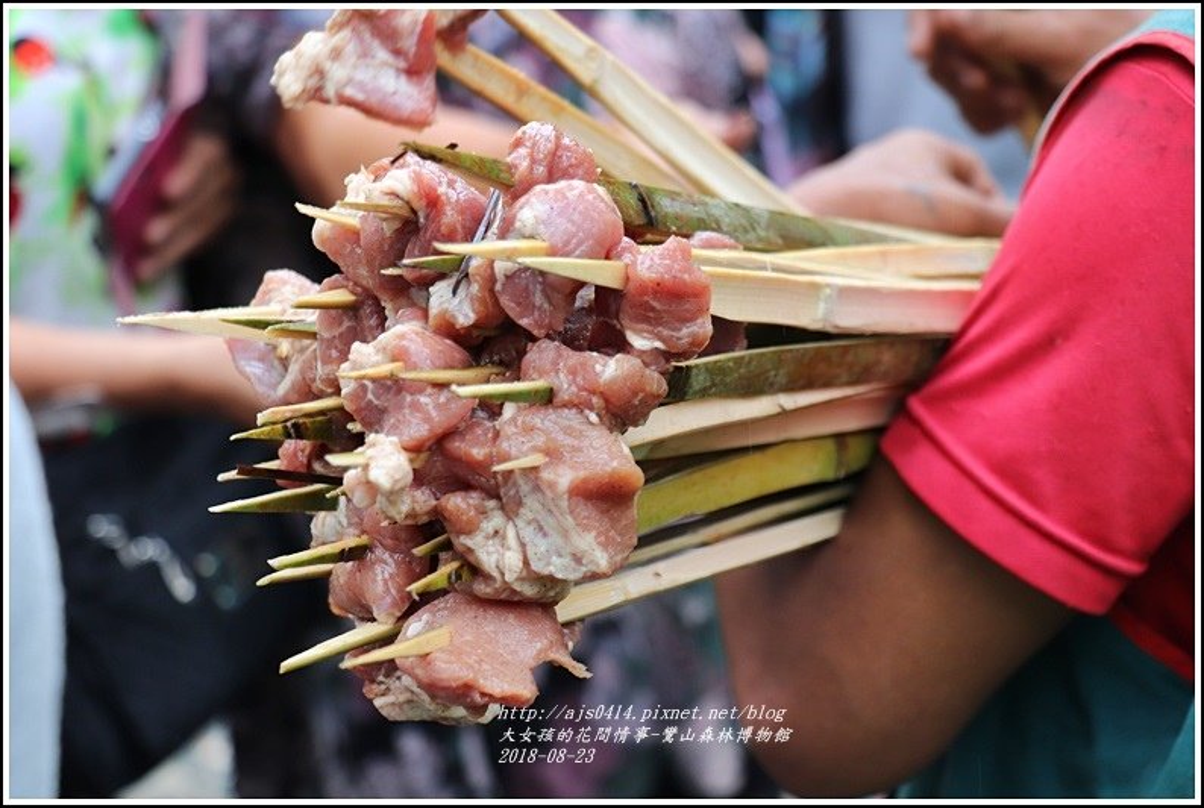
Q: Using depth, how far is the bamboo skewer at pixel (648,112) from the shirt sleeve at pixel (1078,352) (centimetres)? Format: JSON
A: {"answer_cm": 23.7}
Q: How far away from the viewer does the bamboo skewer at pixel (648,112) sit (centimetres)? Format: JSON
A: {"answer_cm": 90.0}
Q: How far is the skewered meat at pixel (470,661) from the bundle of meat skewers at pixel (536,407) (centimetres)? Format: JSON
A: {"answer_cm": 9.7}
